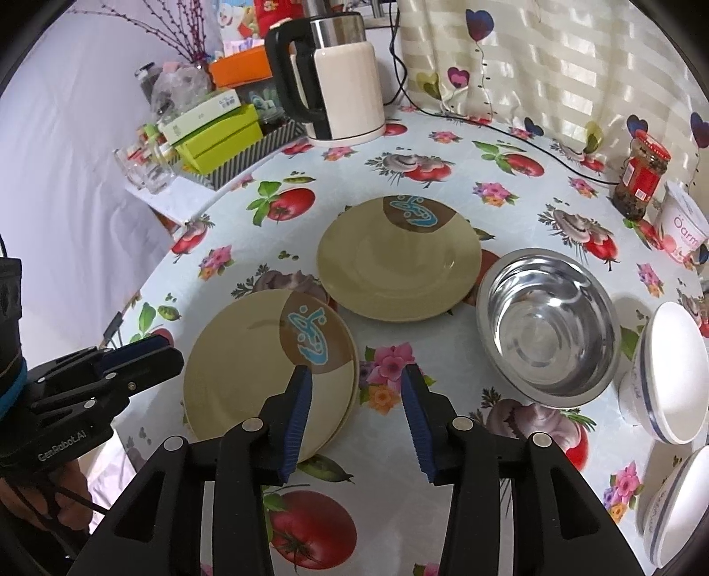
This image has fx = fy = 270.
Q1. When the white kettle at 328,88 is moved to the metal bowl at 547,322, does it go right or left in the photo?
A1. right

Q2. In the robot's view, is the top plate at 395,258 wider than 0.06 meters?
A2. Yes.

Q3. To be at the white kettle at 328,88, must the metal bowl at 547,322 go farther from the camera or closer to it?
A3. farther

Q4. Going by the photo, to move the top plate at 395,258 to where the metal bowl at 547,322 is, would you go right or left?
A4. right

Q5. Quick one: in the image, is the metal bowl at 547,322 down or up from the white kettle at 328,88?
A5. down

Q6. To get to the white kettle at 328,88, what vertical direction in the photo does the top plate at 395,258 need to move in?
A6. up

